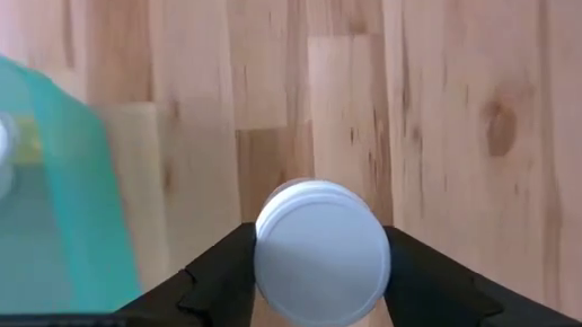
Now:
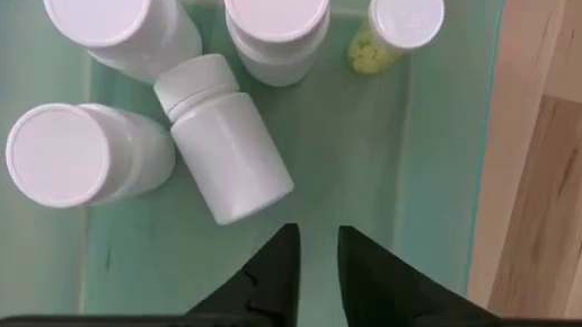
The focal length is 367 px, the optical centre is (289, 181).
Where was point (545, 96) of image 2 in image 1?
[238, 131]
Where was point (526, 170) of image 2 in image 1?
[244, 202]
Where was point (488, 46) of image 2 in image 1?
[172, 103]
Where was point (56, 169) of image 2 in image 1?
out of view
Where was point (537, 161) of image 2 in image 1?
[251, 191]
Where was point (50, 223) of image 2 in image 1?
out of view
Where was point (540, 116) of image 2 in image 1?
[240, 150]
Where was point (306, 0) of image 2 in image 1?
out of view
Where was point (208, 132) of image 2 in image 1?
out of view
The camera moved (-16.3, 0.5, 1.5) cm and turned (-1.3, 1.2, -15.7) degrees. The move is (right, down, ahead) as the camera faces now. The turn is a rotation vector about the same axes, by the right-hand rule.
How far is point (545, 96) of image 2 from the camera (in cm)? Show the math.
In image 1: (238, 131)
Lens distortion: small
With the camera's turn undone = (238, 131) rotated by (1.3, -1.2, 15.7) degrees = (247, 109)
Shift in x = 247 − 545 = -298 px
Pixels from centre = 247 − 289 = -42 px
Depth = (focal length × move right − pixels from centre × move ahead) ÷ shift = (367 × (-16.3) − (-42) × 1.5) ÷ (-298) = (-5982.1 − (-63)) ÷ (-298) = -5919.1 ÷ (-298) = 19.9 cm
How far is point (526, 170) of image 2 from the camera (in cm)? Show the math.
In image 1: (244, 202)
Lens distortion: small
With the camera's turn undone = (244, 202) rotated by (1.3, -1.2, 15.7) degrees = (233, 180)
Shift in x = 233 − 526 = -293 px
Pixels from centre = 233 − 289 = -56 px
Depth = (focal length × move right − pixels from centre × move ahead) ÷ shift = (367 × (-16.3) − (-56) × 1.5) ÷ (-293) = (-5982.1 − (-84)) ÷ (-293) = -5898.1 ÷ (-293) = 20.1 cm
